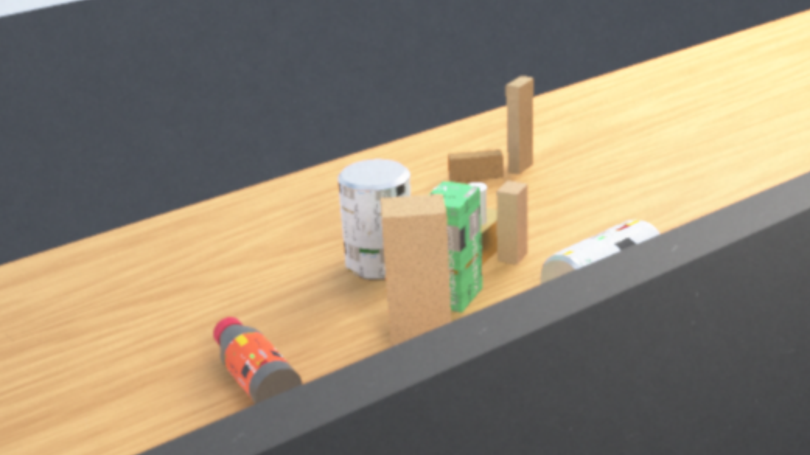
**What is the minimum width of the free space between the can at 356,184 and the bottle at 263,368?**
15.8 cm

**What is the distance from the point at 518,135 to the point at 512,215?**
23.2 cm

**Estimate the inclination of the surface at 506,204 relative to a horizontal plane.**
90°

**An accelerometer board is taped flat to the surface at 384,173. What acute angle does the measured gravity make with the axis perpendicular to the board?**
0°

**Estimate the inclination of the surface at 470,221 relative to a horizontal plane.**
90°

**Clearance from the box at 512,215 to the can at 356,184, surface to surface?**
8.8 cm

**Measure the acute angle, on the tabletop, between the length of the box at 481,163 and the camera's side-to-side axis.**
4°

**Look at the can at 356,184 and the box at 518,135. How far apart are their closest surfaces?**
23.9 cm

